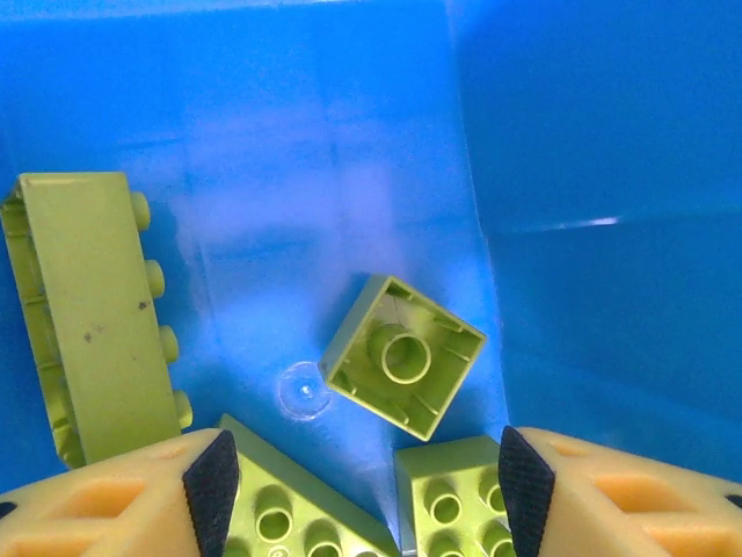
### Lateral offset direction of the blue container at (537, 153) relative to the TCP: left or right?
right

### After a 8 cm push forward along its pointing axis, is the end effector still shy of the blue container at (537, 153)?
no

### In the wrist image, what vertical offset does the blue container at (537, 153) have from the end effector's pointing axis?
5.2 cm up

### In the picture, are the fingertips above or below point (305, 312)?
below

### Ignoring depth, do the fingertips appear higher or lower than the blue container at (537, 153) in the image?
lower

